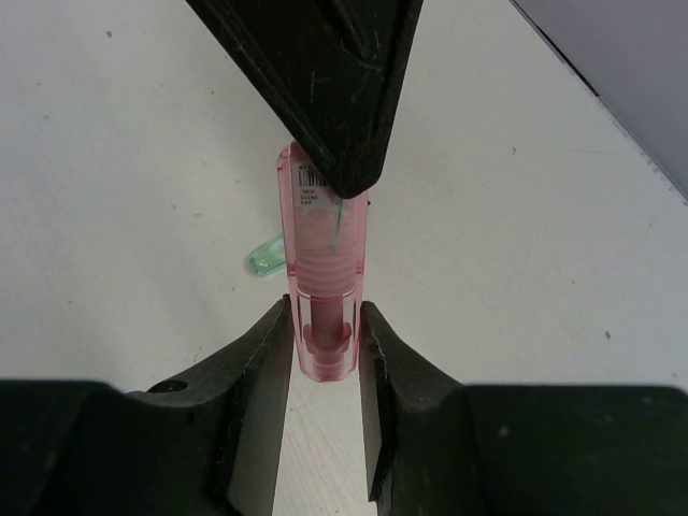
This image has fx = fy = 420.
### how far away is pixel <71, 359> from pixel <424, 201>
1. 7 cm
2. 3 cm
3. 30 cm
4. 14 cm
3

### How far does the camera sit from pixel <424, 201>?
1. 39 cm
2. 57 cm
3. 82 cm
1

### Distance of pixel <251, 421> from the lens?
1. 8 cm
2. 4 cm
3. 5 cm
1

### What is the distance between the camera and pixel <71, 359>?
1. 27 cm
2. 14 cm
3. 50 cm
1

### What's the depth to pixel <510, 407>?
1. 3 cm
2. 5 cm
1

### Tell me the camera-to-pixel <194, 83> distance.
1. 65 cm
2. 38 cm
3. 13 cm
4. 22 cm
2

